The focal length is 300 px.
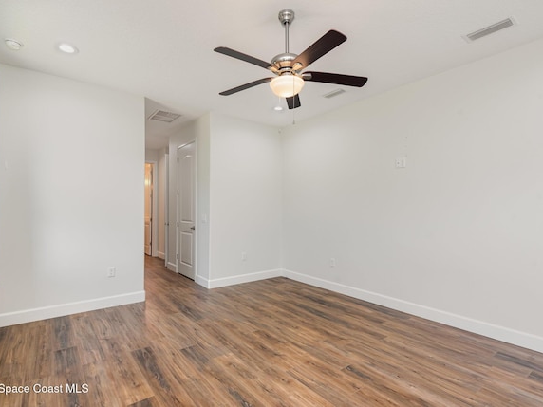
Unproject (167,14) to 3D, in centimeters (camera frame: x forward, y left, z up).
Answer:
(223, 79, 144)

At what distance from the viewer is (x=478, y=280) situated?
303 cm

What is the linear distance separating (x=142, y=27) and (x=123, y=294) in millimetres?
3020

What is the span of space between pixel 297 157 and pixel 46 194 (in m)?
3.55

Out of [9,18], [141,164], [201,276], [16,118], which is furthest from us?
[201,276]

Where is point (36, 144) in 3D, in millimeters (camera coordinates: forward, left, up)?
(3152, 2565, 641)

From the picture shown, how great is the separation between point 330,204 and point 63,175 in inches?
138

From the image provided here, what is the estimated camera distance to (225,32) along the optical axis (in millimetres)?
2463

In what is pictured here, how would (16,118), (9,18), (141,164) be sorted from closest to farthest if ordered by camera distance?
1. (9,18)
2. (16,118)
3. (141,164)

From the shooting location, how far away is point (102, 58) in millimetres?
2851

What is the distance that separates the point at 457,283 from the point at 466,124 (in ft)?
5.44

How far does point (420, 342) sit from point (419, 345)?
0.09 m

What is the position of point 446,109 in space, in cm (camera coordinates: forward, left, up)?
(327, -190, 102)

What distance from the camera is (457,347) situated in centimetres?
271

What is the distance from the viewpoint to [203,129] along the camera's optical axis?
4.69 meters

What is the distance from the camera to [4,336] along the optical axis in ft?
8.96

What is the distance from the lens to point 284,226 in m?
5.36

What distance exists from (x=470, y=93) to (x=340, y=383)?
3.03m

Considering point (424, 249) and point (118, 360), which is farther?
point (424, 249)

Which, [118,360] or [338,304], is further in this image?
[338,304]

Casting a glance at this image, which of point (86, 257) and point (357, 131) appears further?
point (357, 131)

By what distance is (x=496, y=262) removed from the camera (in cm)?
294

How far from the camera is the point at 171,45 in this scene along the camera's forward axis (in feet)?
8.66
